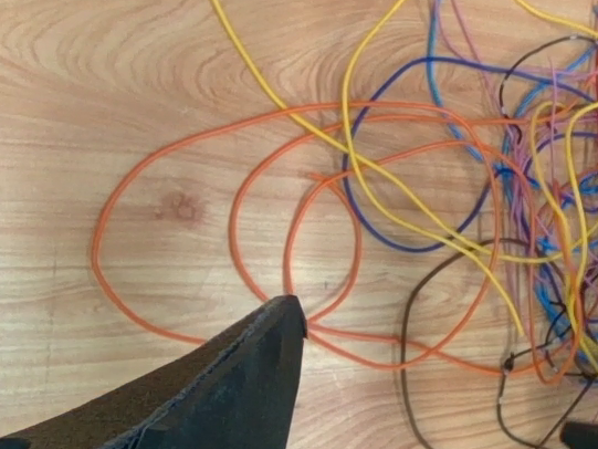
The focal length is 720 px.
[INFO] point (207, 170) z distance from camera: 27.6 cm
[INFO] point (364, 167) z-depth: 29.5 cm
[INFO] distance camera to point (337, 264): 29.0 cm
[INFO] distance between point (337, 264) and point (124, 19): 11.7 cm
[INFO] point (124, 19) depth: 26.9 cm
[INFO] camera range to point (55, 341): 25.9 cm
